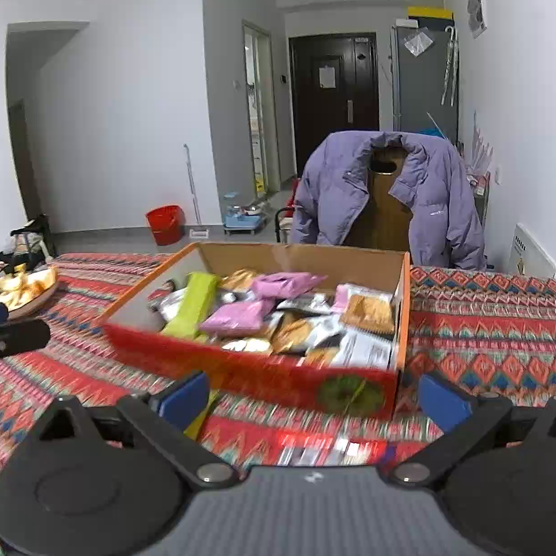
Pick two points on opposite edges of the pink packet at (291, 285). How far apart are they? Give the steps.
Actual span ≈ 8.3 cm
Edges: (251, 285), (315, 285)
Span in the image = 315 - 251 = 64 px
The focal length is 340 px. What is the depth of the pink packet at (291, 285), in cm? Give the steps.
Distance from the camera = focal length × actual span / span in the image = 340 × 8.3 / 64 = 44.1 cm
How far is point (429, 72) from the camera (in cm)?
219.2
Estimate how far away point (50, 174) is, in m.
2.878
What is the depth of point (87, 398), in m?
0.308
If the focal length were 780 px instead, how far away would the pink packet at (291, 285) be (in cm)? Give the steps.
Distance from the camera = focal length × actual span / span in the image = 780 × 8.3 / 64 = 101.2 cm
